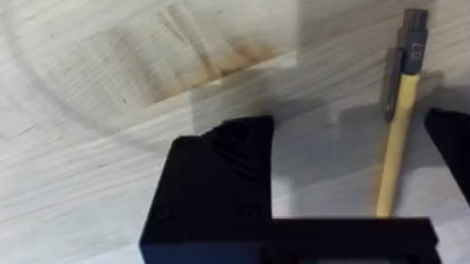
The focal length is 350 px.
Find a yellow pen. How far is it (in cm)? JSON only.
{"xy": [403, 72], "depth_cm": 18.7}
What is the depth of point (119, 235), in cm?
24.0
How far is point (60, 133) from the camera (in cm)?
20.4
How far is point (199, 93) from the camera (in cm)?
19.6
